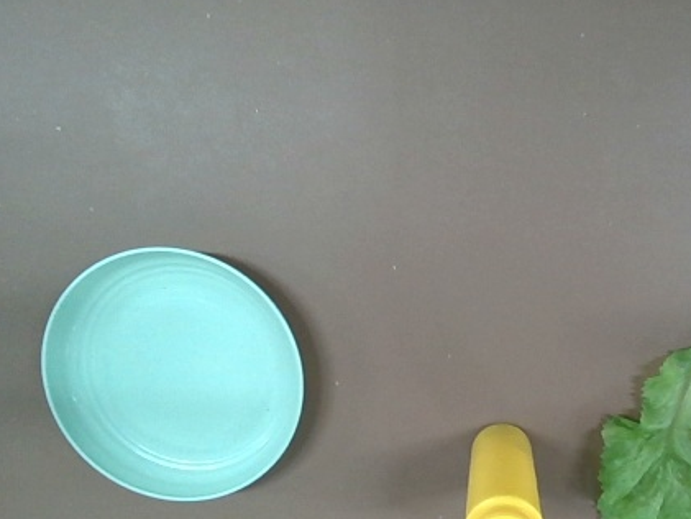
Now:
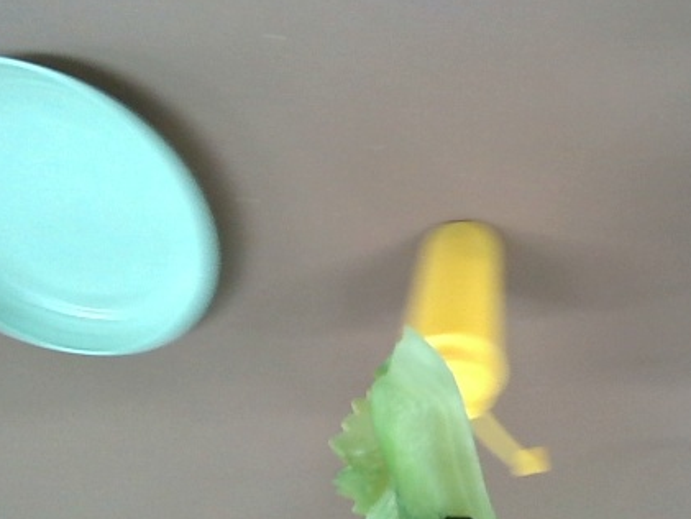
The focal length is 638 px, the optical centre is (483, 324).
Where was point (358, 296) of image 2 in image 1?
[409, 478]
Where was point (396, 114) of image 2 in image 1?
[473, 333]
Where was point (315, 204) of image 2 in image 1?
[393, 394]
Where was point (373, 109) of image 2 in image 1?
[456, 327]
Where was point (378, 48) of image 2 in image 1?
[469, 285]
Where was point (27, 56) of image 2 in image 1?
[208, 256]
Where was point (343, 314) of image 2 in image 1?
[392, 493]
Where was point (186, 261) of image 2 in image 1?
[272, 427]
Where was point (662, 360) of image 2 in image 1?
out of view
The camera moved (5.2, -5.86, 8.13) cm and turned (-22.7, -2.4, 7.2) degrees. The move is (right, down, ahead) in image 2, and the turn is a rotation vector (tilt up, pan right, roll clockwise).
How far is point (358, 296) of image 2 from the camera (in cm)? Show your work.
In image 1: (409, 478)
Lens distortion: small
With the camera's turn undone = (409, 478) rotated by (22.7, 2.4, -7.2) degrees = (441, 228)
Parallax in x = 441 - 358 = 83 px
Pixels from centre = 441 - 483 = -42 px
Depth = (focal length * move right - pixels from centre * move ahead) / parallax = (638 * 5.2 - (-42) * 8.13) / 83 = (3317.6 - (-341.46)) / 83 = 3659.06 / 83 = 44.1 cm
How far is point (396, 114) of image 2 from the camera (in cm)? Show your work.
In image 1: (473, 333)
Lens distortion: small
With the camera's turn undone = (473, 333) rotated by (22.7, 2.4, -7.2) degrees = (485, 68)
Parallax in x = 485 - 396 = 89 px
Pixels from centre = 485 - 483 = 2 px
Depth = (focal length * move right - pixels from centre * move ahead) / parallax = (638 * 5.2 - 2 * 8.13) / 89 = (3317.6 - 16.26) / 89 = 3301.34 / 89 = 37.1 cm
